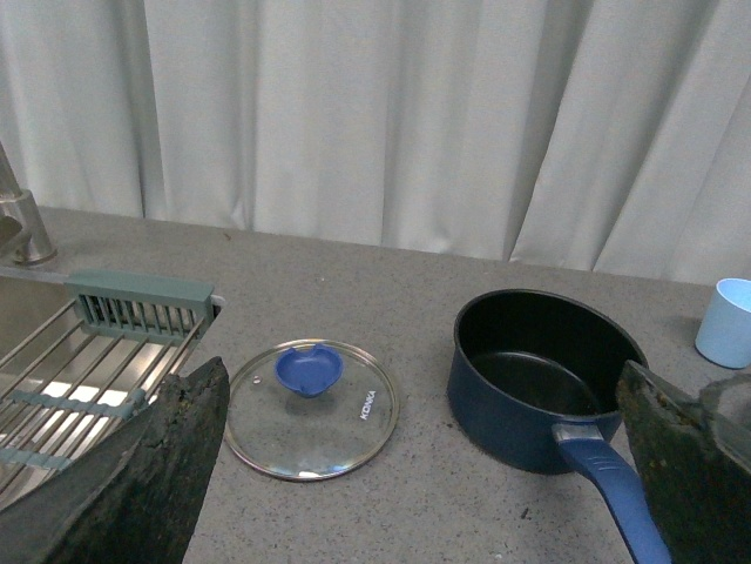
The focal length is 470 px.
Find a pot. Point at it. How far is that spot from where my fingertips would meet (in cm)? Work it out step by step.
Where the fingertips would meet: at (422, 374), depth: about 10.2 cm
Pot: at (541, 358), depth: about 51.4 cm
Ahead = object depth - fingertip depth = 51.4 - 10.2 = 41.2 cm
Right of the fingertips: about 17.3 cm
Down from the fingertips: about 5.8 cm
Straight-line distance = sqrt(ahead^2 + right^2 + down^2) = sqrt(41.2^2 + 17.3^2 + 5.8^2) = 45.1 cm
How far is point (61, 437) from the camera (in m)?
0.474
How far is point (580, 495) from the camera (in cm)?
38.8
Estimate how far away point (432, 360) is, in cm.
51.8
